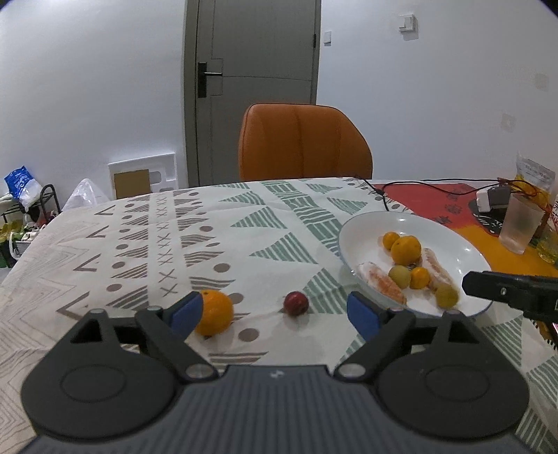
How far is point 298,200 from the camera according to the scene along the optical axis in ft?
1.45

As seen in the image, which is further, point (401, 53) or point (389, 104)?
point (389, 104)

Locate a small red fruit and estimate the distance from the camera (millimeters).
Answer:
(295, 303), 226 millimeters

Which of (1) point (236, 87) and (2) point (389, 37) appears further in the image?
(1) point (236, 87)

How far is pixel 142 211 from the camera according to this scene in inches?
15.74

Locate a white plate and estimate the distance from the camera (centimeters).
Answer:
(450,238), 30.6 centimeters

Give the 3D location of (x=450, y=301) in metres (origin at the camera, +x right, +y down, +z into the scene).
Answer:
(0.182, 0.071, 0.220)

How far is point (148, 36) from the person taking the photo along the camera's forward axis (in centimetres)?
106.3

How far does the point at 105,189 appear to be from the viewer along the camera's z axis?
1.42 m

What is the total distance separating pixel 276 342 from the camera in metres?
0.21

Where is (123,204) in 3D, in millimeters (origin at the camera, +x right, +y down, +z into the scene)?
(-283, -53, 420)

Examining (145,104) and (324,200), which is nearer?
(324,200)

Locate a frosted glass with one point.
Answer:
(520, 224)

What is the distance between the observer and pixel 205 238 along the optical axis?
33.3 cm

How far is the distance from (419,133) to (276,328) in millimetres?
1026

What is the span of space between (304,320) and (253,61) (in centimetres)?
162.4

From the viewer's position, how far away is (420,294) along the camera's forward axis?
0.822ft

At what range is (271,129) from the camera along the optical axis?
2.353ft

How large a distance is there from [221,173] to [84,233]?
1393 mm

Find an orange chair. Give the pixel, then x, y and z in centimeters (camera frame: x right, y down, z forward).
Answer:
[303, 143], at (8.8, -28.9, 80.3)

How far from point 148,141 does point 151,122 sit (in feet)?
0.42
